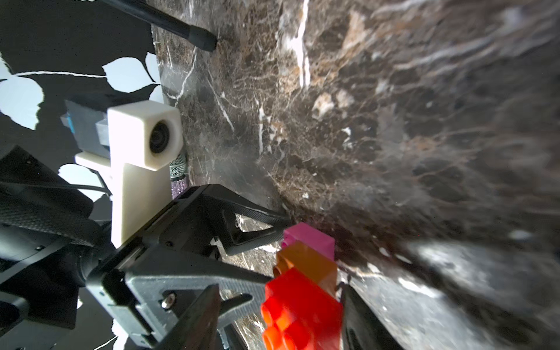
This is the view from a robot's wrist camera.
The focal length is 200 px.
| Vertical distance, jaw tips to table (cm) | 5.4 |
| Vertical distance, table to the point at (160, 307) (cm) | 10.1 |
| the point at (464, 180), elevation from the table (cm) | 0.0 |
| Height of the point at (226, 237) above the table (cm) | 4.0 |
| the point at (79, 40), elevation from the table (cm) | 13.2 |
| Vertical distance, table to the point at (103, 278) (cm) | 12.3 |
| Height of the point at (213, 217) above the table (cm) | 4.8 |
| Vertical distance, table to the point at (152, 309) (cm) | 10.5 |
